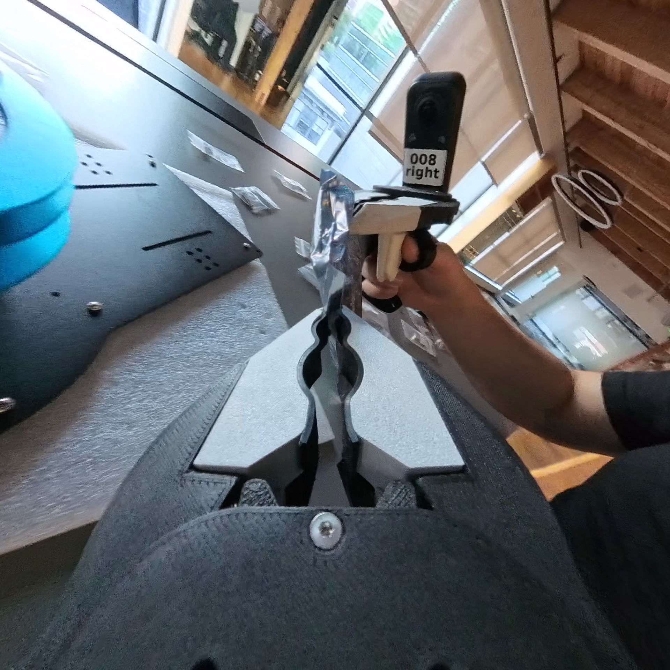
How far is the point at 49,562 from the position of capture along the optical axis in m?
0.09

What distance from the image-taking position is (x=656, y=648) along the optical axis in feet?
0.49

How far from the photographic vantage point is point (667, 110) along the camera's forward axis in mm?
3420

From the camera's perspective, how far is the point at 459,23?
3062mm

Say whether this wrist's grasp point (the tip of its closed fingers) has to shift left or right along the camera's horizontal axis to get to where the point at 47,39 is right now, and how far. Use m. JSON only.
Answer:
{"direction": "left", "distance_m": 0.276}

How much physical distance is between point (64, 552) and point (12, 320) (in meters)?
0.09

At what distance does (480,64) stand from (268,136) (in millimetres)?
4644

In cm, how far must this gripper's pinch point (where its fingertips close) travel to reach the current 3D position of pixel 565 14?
537.0

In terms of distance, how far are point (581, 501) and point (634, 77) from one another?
225.82 inches

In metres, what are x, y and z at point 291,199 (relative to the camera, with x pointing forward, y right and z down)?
(0.430, -0.066, -0.207)

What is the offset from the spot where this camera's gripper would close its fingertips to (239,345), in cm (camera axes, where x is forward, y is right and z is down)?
(3.7, -6.4, 2.1)

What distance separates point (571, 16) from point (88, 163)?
5322 mm

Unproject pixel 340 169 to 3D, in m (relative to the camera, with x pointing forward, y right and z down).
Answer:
(4.173, 0.075, -2.458)

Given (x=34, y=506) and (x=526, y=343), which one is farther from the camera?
(x=526, y=343)

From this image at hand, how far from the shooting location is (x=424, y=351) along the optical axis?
40.7 centimetres

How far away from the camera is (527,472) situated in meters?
0.06

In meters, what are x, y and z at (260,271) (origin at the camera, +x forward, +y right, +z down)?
(0.256, -0.068, -0.058)

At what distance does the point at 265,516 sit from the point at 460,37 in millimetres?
4845

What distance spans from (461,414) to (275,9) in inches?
167.50

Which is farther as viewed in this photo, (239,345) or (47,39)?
(47,39)

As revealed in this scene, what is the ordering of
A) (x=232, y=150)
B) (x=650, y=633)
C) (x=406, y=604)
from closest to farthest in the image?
(x=406, y=604), (x=650, y=633), (x=232, y=150)

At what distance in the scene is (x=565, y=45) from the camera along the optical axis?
3.63m

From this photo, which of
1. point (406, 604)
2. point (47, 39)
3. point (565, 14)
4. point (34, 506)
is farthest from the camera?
point (565, 14)

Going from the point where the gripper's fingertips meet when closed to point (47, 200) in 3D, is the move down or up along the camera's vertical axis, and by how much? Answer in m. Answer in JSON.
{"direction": "up", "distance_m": 0.027}

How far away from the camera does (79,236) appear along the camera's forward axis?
0.515 feet

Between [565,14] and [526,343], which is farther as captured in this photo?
[565,14]

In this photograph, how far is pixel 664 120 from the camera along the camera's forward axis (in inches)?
135.26
